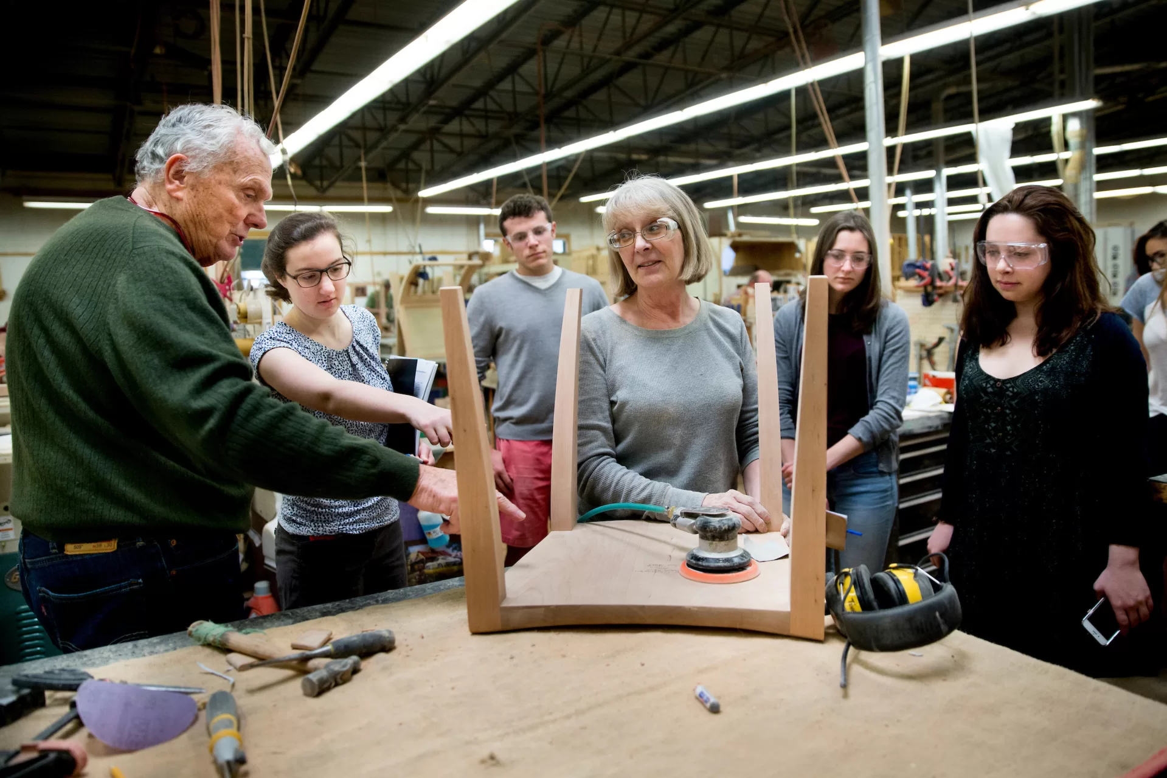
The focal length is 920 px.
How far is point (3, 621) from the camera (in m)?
2.555
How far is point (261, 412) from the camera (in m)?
1.299
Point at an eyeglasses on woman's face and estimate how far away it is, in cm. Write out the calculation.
Position in the image: (644, 233)
Endpoints: (608, 242), (677, 225)
Size in the image = √((677 - 608)² + (242 - 225)²) = 71 px
Actual size ≈ 14.4 cm
Distance = focal length · actual size / size in the image = 920 · 14.4 / 71 = 186.6 cm
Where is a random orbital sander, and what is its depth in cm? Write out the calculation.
Position in the image: (714, 545)
Endpoints: (686, 508), (739, 581)
Size in the image = √((739 - 686)² + (581 - 508)²) = 90 px
Actual size ≈ 14.9 cm
Distance = focal length · actual size / size in the image = 920 · 14.9 / 90 = 152.3 cm
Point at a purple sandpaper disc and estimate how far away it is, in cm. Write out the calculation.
Position in the image: (133, 714)
Endpoints: (77, 708), (194, 719)
Size in the image = √((194 - 77)² + (719 - 708)²) = 118 px
Actual size ≈ 15.0 cm
Distance = focal length · actual size / size in the image = 920 · 15.0 / 118 = 116.9 cm
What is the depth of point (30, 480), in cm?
146.4
